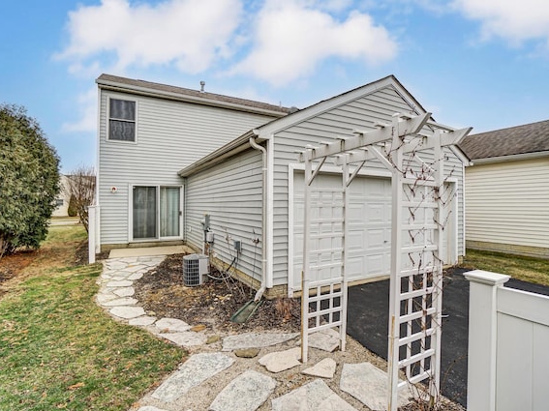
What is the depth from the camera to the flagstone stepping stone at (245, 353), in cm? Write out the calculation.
Edge pixels: (234, 353), (260, 350)
True size parallel to the image plane ≈ 28.6 cm
Size in pixels = √((260 - 234)² + (353 - 350)²) = 26 px
Focal length ≈ 280 px
Distance = focal length × true size / size in pixels = 280 × 28.6 / 26 = 308.0 cm
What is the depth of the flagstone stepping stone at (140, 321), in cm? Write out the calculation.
Edge pixels: (128, 322), (156, 319)
True size parallel to the image plane ≈ 39.2 cm
Size in pixels = √((156 - 128)² + (322 - 319)²) = 28 px
Distance = focal length × true size / size in pixels = 280 × 39.2 / 28 = 392.0 cm
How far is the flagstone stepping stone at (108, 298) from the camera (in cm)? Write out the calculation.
Edge pixels: (96, 297), (117, 297)
True size parallel to the image plane ≈ 36.4 cm
Size in pixels = 117 - 96 = 21 px
Distance = focal length × true size / size in pixels = 280 × 36.4 / 21 = 485.3 cm
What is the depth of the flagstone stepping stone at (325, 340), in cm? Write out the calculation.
Edge pixels: (308, 340), (339, 340)
True size parallel to the image plane ≈ 37.9 cm
Size in pixels = 339 - 308 = 31 px
Distance = focal length × true size / size in pixels = 280 × 37.9 / 31 = 342.3 cm
